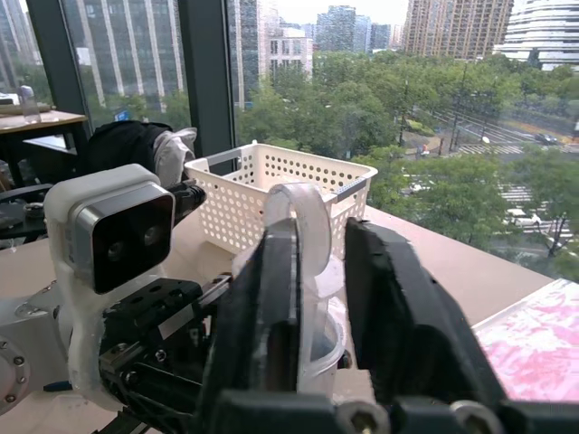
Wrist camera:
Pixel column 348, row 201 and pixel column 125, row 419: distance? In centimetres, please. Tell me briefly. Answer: The distance from pixel column 348, row 201 to pixel column 125, row 419 is 36.9 centimeters.
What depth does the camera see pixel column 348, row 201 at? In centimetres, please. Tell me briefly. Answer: The estimated depth of pixel column 348, row 201 from the camera is 46.5 centimeters.
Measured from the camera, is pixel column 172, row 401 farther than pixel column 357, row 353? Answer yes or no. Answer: Yes.
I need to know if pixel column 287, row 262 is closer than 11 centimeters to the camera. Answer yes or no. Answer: Yes.
